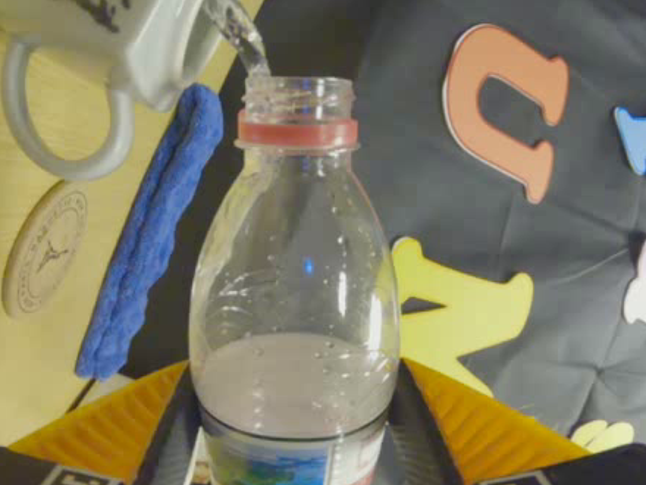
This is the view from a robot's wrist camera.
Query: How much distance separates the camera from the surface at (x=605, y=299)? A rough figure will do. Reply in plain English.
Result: About 872 mm from the camera.
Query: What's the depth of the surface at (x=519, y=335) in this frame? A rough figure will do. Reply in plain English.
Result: The depth is 785 mm.
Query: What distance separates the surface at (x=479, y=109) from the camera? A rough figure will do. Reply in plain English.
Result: Depth: 735 mm.
